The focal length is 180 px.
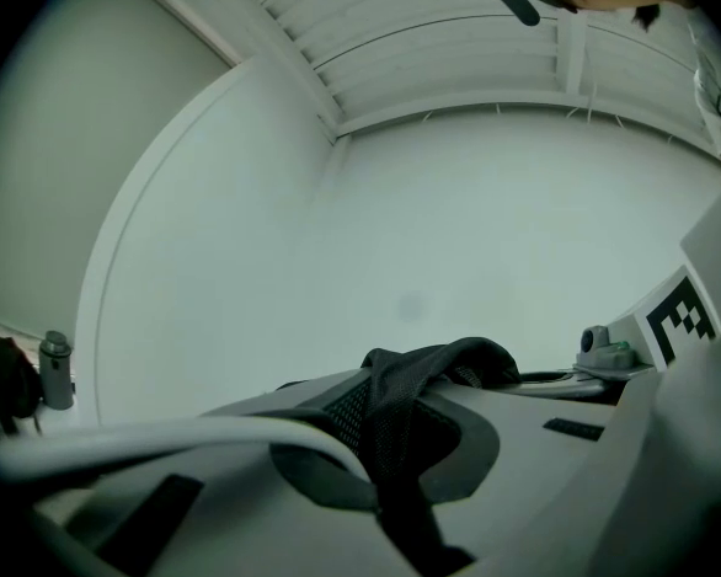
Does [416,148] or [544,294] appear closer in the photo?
[544,294]

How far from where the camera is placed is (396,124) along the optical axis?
3.899 feet

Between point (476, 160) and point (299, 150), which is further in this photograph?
point (299, 150)

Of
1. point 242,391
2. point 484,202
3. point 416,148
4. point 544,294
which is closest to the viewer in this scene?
point 544,294

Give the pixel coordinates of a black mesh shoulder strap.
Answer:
(401,402)

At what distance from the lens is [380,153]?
3.807 ft

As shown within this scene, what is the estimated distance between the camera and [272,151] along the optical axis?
2.975 ft

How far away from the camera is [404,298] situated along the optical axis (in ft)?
2.703

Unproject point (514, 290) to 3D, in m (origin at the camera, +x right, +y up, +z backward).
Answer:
(0.623, -0.016, -0.614)

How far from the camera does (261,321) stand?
3.283 feet

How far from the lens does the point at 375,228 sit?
3.262 feet

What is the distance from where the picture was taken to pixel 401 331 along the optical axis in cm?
79.4

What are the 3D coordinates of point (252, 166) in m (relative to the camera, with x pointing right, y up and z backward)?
(-0.600, 0.657, -0.831)

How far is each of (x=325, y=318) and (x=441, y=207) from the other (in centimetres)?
84.1

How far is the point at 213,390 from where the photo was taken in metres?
0.751

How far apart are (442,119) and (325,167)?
0.981m

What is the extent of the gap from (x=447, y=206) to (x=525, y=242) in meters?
0.420

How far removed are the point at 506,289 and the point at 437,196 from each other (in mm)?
590
